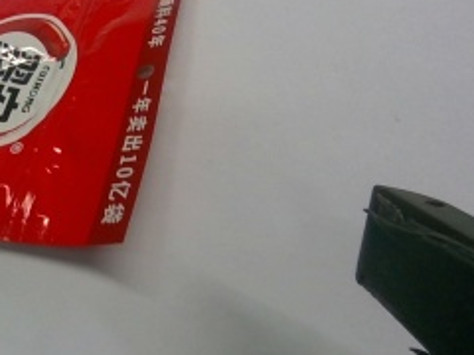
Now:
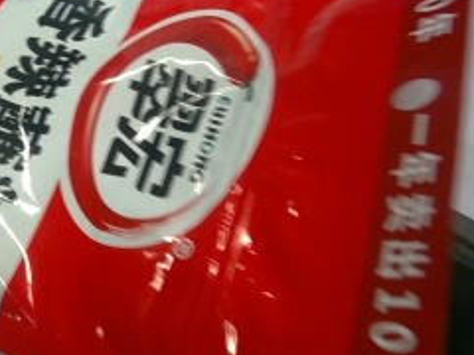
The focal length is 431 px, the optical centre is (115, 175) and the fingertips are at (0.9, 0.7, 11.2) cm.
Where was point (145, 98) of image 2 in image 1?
out of view
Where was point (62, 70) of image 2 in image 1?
out of view
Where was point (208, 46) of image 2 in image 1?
[38, 35]
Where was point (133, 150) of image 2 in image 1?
out of view
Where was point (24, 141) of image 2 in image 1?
out of view
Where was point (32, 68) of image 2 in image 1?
out of view
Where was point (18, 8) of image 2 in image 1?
out of view
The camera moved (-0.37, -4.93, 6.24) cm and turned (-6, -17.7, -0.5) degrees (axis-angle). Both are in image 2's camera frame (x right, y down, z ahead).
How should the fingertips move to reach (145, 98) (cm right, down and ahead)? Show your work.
Match in image 1: out of view, so can't triangulate
Estimated depth ≈ 14.4 cm
Right of the camera = (x - centre x) · depth / focal length = (145 - 115) · 14.4 / 431 = 1.0 cm
Down from the camera = (y - centre y) · depth / focal length = (98 - 175) · 14.4 / 431 = -2.6 cm
From the fingertips = (right, down, depth) - fingertips = (1.0, -2.6, 14.4) - (0.9, 0.7, 11.2) = (0.1, -3.3, 3.2) cm
Between the fingers? no
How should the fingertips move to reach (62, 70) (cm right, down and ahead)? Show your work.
Match in image 1: out of view, so can't triangulate
Estimated depth ≈ 15.7 cm
Right of the camera = (x - centre x) · depth / focal length = (62 - 115) · 15.7 / 431 = -1.9 cm
Down from the camera = (y - centre y) · depth / focal length = (70 - 175) · 15.7 / 431 = -3.8 cm
From the fingertips = (right, down, depth) - fingertips = (-1.9, -3.8, 15.7) - (0.9, 0.7, 11.2) = (-2.8, -4.5, 4.5) cm
Between the fingers? no
